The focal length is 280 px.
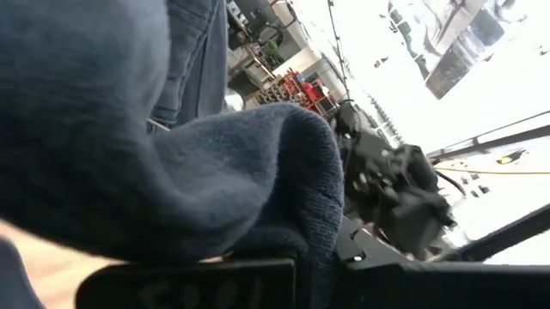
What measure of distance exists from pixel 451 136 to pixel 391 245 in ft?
12.18

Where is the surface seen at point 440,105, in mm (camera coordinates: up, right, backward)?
(651, 2035, -3455)

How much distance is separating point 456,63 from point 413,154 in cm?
317.8

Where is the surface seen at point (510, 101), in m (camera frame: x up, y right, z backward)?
(0.490, 2.059, -2.430)

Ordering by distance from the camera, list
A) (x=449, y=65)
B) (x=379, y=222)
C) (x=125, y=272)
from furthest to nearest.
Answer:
1. (x=449, y=65)
2. (x=379, y=222)
3. (x=125, y=272)

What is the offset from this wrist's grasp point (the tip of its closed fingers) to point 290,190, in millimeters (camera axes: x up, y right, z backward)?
(9, -6, 27)

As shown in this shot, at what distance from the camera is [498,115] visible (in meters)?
2.62

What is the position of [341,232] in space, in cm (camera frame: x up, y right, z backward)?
(-2.0, 1.7, -7.3)

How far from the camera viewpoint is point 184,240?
0.07 m

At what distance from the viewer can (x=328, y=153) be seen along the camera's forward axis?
0.08m

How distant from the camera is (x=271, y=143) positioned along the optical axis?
79 mm

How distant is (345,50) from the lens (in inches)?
175.73

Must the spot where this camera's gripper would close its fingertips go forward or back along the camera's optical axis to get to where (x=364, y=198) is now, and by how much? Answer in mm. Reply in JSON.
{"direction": "forward", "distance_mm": 258}

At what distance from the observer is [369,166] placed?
0.36 m

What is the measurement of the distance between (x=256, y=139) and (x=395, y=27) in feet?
13.94

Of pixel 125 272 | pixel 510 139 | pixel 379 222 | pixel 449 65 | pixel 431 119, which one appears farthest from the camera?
pixel 431 119

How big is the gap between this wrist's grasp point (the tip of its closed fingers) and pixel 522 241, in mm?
665

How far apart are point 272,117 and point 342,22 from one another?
4.88m

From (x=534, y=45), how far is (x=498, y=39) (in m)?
0.30

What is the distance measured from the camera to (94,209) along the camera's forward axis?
0.06 meters

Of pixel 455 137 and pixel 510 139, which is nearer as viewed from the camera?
pixel 510 139

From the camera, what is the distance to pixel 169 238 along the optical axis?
0.213ft

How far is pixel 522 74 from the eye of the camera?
7.289 feet

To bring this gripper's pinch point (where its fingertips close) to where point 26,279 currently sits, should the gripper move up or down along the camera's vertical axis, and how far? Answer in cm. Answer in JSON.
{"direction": "down", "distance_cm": 13.9}

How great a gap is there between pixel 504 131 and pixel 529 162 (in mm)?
1369

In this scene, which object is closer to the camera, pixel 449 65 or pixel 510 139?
pixel 510 139

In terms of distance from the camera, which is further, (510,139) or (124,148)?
(510,139)
